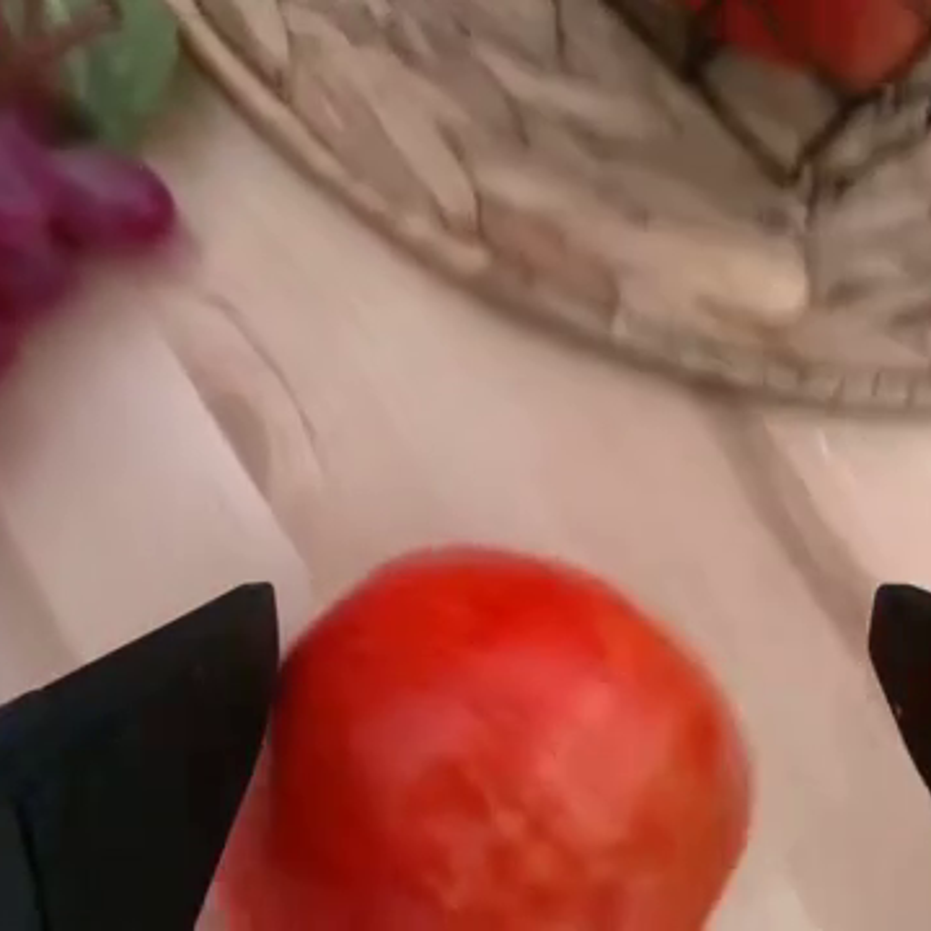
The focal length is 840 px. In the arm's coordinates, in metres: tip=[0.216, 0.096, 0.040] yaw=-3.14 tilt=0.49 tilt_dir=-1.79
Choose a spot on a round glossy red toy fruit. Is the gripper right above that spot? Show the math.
Round glossy red toy fruit: at (505, 779)
Where the gripper would land: (529, 600)
Error right in the image ≈ -0.012 m
Error up in the image ≈ -0.019 m
Image right, in the arm's axes = (cos(yaw), sin(yaw)) = (cos(-3.14), sin(-3.14)) = (-1.000, -0.002)
Image up, in the arm's axes = (-sin(yaw), cos(yaw)) = (0.002, -1.000)
Move = error right × image right + error up × image up = -0.012 × (-1.000, -0.002) + (-0.019) × (0.002, -1.000) = (0.012, 0.019) m
Target = tip + move = (0.216, 0.096) + (0.012, 0.019) = (0.228, 0.115) m
Distance to move = √(0.012² + 0.019²) = 0.022 m
Lined up (within 0.02 m)? 0.022 ≥ 0.02, so no
